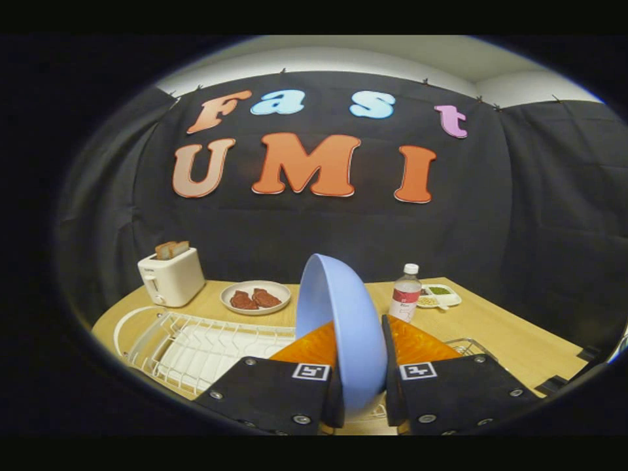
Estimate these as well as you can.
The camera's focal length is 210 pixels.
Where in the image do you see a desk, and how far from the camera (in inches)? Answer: (510,333), 11 inches
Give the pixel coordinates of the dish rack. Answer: (197,346)
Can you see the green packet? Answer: No.
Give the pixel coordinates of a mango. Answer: There isn't a mango in this view.
